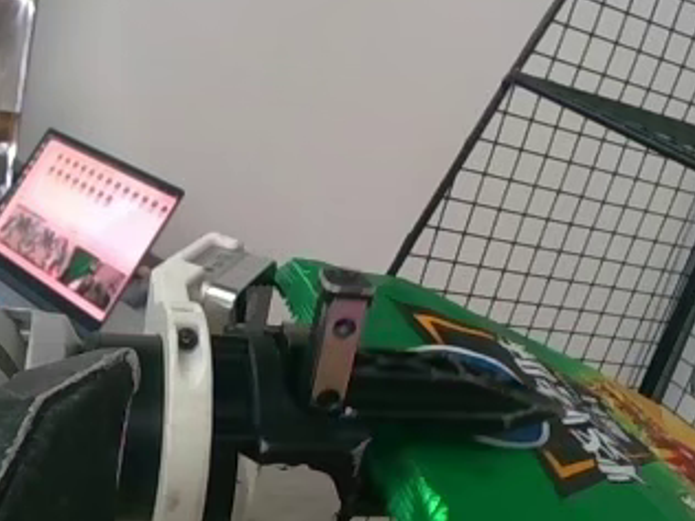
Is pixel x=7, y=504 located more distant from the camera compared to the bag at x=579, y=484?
no
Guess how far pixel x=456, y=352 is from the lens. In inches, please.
9.6in
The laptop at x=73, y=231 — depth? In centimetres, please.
107.2cm
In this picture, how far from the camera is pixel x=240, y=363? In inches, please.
8.5in
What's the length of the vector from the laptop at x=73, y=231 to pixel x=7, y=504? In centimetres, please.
105.4cm
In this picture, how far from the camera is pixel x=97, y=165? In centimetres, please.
109.4cm
